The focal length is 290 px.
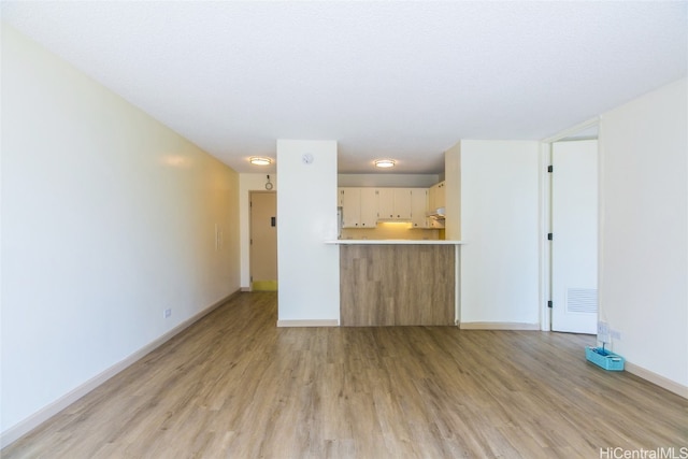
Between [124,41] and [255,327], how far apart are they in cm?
319

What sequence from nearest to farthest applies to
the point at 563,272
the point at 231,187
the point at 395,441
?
1. the point at 395,441
2. the point at 563,272
3. the point at 231,187

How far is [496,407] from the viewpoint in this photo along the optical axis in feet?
6.69

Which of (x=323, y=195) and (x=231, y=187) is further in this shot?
(x=231, y=187)

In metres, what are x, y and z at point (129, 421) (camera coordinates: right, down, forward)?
(-1.40, 1.26, 1.90)

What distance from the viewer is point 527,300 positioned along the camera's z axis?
3.78 m

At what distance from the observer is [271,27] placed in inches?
65.1

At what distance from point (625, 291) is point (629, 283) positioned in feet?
0.31

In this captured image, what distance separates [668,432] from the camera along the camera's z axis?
70.2 inches

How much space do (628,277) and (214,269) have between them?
5098 millimetres

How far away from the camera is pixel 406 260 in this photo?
3.96 m

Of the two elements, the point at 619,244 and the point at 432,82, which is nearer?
the point at 432,82

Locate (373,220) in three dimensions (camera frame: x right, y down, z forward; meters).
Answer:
(0.59, -0.17, 5.79)

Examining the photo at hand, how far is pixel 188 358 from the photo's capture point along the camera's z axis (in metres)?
2.85

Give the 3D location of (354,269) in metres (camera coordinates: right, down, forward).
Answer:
(0.14, 0.54, 3.94)

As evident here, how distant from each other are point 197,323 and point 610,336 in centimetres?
471

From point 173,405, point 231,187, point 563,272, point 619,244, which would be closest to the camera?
point 173,405

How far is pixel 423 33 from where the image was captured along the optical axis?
170cm

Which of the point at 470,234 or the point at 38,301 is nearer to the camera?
the point at 38,301

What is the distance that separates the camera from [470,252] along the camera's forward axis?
3.80 meters

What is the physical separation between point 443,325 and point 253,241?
4.38 meters

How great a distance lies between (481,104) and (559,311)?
2.78m

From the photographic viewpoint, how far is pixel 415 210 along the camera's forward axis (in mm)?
5793
